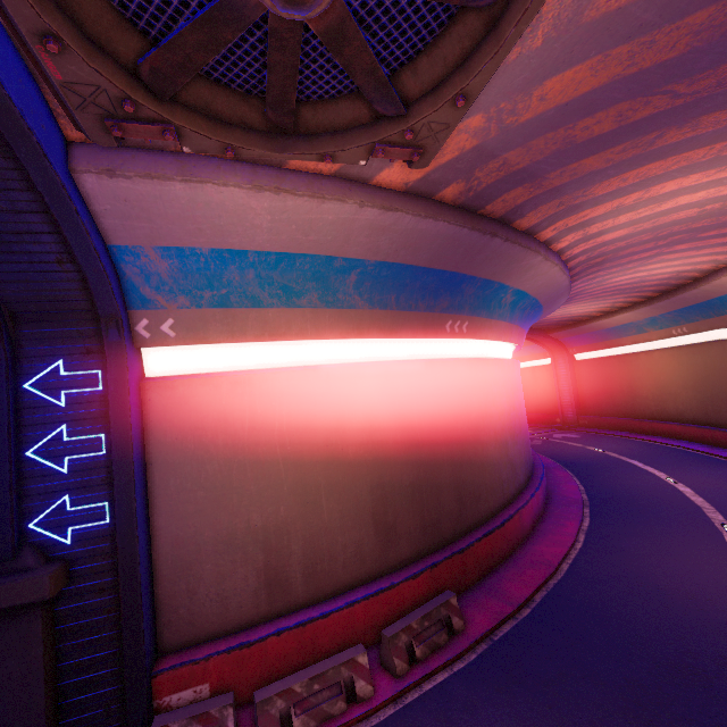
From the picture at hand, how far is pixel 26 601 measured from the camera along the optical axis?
6727 millimetres

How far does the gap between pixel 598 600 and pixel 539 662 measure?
3.46m

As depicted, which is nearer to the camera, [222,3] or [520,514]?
[222,3]

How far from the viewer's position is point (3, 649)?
679 cm

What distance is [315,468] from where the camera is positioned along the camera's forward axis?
1013 cm

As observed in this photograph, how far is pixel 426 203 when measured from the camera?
9102 mm

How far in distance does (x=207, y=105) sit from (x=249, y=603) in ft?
34.4

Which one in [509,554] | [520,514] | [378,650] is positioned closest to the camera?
[378,650]

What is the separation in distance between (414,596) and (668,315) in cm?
3060

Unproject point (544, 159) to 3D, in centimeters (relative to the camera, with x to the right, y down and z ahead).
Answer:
(439, -494, 880)

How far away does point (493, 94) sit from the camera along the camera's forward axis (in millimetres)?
6672

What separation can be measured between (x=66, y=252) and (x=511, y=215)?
11.1 m

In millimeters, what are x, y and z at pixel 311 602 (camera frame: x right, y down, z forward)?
(-1376, 6367, 9680)

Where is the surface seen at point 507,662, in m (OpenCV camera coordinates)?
(3.48, 7.26, 8.81)

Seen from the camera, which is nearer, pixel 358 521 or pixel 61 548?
pixel 61 548

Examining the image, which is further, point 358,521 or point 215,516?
point 358,521

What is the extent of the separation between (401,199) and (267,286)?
3917mm

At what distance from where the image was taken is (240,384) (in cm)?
952

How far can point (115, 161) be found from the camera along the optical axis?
623cm

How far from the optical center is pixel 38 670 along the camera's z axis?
689 centimetres

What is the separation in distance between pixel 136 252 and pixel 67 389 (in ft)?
10.8

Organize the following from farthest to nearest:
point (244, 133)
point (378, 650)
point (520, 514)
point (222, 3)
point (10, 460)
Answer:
point (520, 514)
point (378, 650)
point (10, 460)
point (244, 133)
point (222, 3)

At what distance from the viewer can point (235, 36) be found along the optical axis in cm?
422
